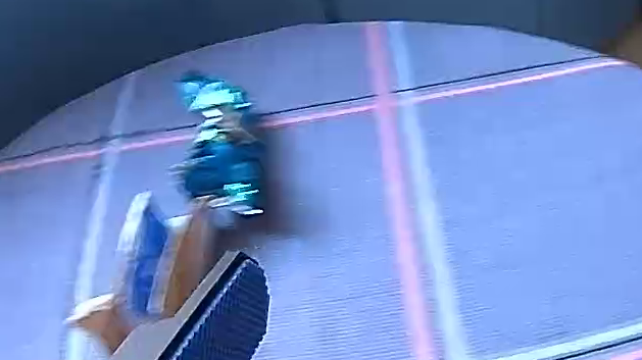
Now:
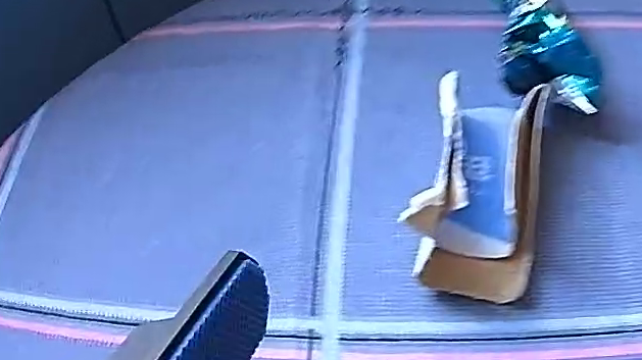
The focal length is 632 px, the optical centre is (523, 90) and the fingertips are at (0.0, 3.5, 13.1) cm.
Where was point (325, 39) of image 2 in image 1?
[86, 166]
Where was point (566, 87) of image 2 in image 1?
[229, 193]
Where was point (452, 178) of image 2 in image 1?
[127, 286]
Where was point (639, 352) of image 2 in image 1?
out of view
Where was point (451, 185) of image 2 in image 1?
[125, 291]
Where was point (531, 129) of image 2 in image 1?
[190, 237]
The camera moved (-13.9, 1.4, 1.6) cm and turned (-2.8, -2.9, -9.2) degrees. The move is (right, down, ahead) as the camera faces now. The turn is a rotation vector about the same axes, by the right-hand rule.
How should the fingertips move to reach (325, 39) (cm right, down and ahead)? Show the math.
Match in image 1: (86, 166)
Lens distortion: too large to triangulate
Depth by eye: about 28.5 cm
Right of the camera: about -9.3 cm
Down from the camera: about -2.4 cm
From the fingertips = (right, down, depth) - fingertips = (-9.3, -2.4, 28.5) - (0.0, 3.5, 13.1) = (-9.3, -5.9, 15.4) cm
Between the fingers? no
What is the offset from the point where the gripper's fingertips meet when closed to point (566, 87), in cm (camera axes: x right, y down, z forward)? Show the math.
Match in image 1: (229, 193)
Lens distortion: too large to triangulate
Depth by eye: about 23.9 cm
Right of the camera = (x - centre x) * depth / focal length = (566 - 523) * 23.9 / 632 = 1.6 cm
Down from the camera = (y - centre y) * depth / focal length = (87 - 90) * 23.9 / 632 = -0.1 cm
From the fingertips = (right, down, depth) - fingertips = (1.6, -0.1, 23.9) - (0.0, 3.5, 13.1) = (1.6, -3.6, 10.8) cm
Between the fingers? no
